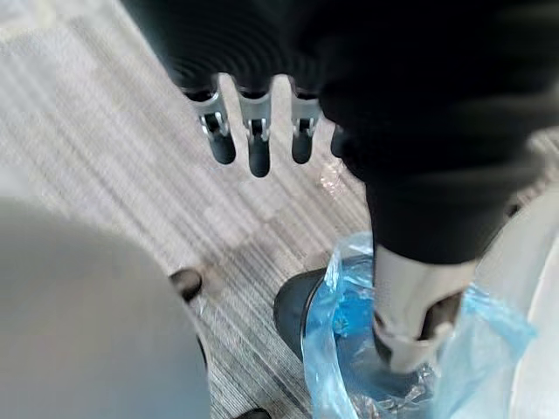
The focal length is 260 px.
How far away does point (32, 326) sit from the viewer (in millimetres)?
130

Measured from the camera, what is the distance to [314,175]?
26.85 inches

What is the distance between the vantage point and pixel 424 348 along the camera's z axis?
78mm

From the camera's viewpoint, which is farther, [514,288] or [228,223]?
[228,223]

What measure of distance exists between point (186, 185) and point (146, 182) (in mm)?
80

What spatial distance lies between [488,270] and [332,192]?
0.366 metres

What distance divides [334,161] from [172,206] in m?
0.420

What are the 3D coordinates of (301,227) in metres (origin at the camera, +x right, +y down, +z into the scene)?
(0.033, 0.026, 0.640)

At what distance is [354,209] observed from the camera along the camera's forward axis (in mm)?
693

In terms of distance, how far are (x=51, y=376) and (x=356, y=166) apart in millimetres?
165

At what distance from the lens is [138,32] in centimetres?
62.7

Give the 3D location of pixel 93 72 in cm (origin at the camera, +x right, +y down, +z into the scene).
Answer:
(-42.8, -31.4, 57.7)

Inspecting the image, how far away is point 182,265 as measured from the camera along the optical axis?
54.8 cm

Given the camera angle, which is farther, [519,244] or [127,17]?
[127,17]

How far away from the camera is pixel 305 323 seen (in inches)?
14.36

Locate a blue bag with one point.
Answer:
(349, 346)

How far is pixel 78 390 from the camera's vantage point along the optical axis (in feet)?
0.419

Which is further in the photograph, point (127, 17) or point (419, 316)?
point (127, 17)
